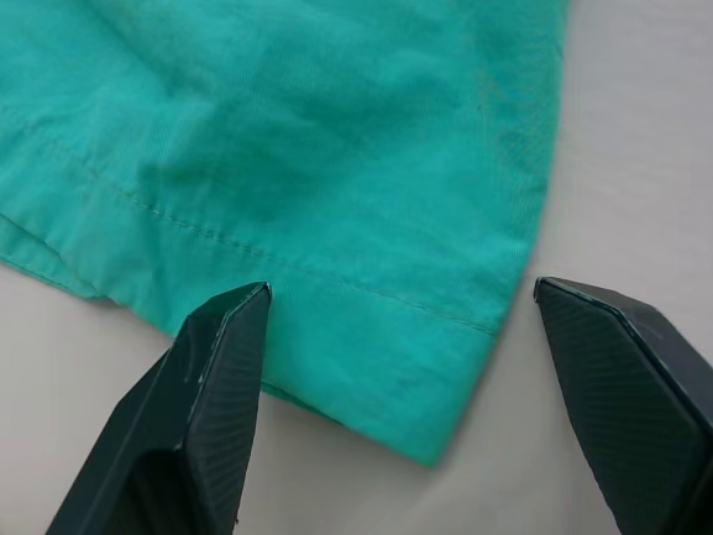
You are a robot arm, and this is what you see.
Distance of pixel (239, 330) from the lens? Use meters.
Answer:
0.079 meters
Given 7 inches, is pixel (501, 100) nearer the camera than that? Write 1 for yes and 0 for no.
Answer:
1
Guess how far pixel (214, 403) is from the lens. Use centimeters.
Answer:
6.7 centimeters
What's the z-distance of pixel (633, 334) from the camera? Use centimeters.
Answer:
6.9 centimeters
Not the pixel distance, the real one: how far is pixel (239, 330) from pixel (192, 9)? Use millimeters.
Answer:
67 millimeters
